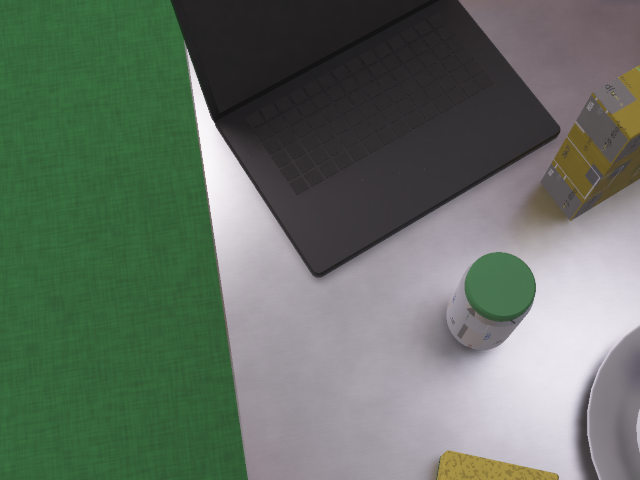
Depth-wise, which is further back, the laptop near [358, 111] or the jar near [491, 300]?
=> Seen from the camera, of the laptop near [358, 111] and the jar near [491, 300] the further one is the laptop.
Tell me the distance between the camera and the surface at [266, 3]. Round it.
=> In this image, the depth of the surface at [266, 3] is roughly 90 cm.
What's the range from the camera to the surface at [93, 43]? Round it.
=> The distance between the lens and the surface at [93, 43] is 194 cm.
Could you work out the distance between the jar near [491, 300] and the laptop near [358, 111]? Round it.
=> The distance separating the jar near [491, 300] and the laptop near [358, 111] is roughly 30 cm.
Based on this photo, what's the distance between the surface at [570, 243] and the surface at [525, 118]? Round it.
=> Going straight from the surface at [570, 243] to the surface at [525, 118] covers 15 cm.
